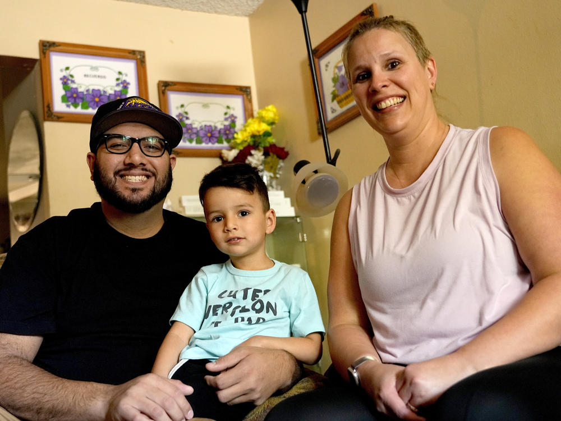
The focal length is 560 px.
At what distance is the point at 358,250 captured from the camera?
132 centimetres

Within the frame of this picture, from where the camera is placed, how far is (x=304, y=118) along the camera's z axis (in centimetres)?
296

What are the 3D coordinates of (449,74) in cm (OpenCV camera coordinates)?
(60, -48, 201)

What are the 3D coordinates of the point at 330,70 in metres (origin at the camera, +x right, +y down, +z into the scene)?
(0.24, -0.67, 2.68)

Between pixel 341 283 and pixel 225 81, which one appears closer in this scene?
pixel 341 283

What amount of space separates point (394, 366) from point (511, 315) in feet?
0.78

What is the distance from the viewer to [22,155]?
3422 mm

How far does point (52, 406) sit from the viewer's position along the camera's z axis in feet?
4.36

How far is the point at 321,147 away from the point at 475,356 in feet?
6.34

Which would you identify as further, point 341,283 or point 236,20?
point 236,20

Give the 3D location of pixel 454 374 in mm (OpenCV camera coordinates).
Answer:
(294, 277, 955)

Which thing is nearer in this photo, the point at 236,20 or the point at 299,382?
the point at 299,382

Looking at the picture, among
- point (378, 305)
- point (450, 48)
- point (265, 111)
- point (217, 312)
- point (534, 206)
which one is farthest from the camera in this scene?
point (265, 111)

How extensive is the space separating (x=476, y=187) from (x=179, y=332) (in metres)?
0.84

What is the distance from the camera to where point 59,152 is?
2.98 metres

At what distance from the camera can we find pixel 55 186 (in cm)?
295

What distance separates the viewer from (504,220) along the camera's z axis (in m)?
1.11

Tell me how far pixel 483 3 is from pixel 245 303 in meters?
1.26

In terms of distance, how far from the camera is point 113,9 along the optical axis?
3199mm

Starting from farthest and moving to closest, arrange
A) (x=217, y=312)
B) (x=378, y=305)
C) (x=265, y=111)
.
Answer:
(x=265, y=111), (x=217, y=312), (x=378, y=305)

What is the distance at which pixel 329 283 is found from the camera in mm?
1427

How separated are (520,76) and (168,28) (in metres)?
2.23

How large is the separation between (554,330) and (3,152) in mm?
4354
